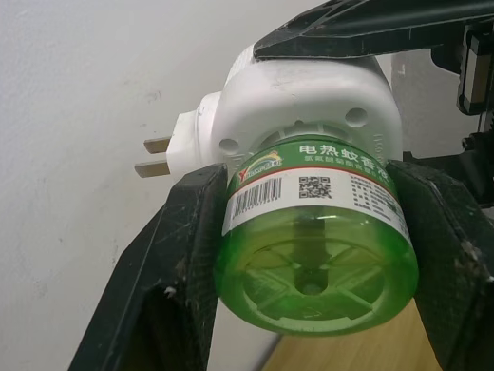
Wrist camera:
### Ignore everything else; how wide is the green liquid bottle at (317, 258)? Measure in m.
Around 0.037 meters, I'd say.

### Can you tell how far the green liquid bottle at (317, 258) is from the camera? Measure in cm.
The depth is 7.0 centimeters.

